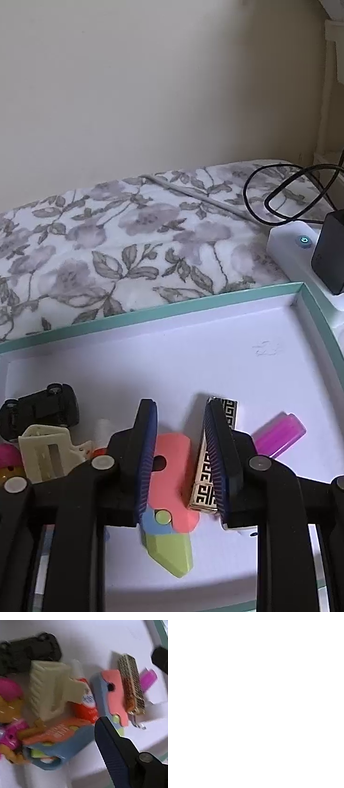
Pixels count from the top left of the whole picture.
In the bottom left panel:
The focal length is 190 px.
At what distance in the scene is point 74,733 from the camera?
6.87 inches

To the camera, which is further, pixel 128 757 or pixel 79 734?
pixel 79 734

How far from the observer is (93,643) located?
0.817 feet

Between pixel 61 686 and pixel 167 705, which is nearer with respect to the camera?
pixel 61 686

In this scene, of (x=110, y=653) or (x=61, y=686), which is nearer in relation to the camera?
(x=61, y=686)

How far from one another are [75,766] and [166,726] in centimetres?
17.2

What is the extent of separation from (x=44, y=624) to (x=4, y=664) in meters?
0.086

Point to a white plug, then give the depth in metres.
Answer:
(46, 783), 0.169 metres

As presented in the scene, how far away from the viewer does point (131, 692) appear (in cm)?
23.0

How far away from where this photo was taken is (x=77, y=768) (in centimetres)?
21.4

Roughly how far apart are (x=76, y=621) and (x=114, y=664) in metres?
0.078

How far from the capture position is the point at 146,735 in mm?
273

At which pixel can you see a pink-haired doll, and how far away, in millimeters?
[3, 699], 148 millimeters

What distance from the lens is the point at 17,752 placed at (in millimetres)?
163

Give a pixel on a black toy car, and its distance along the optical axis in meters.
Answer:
(25, 654), 0.176 meters

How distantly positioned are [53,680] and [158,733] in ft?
0.649

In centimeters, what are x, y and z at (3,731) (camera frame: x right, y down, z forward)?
(-6.8, 2.6, 15.4)

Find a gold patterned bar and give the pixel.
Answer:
[132, 687]

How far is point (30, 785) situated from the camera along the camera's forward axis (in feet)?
0.547

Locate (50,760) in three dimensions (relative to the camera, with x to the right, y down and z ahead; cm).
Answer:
(-2.6, 4.7, 15.3)

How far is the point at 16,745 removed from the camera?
0.162m
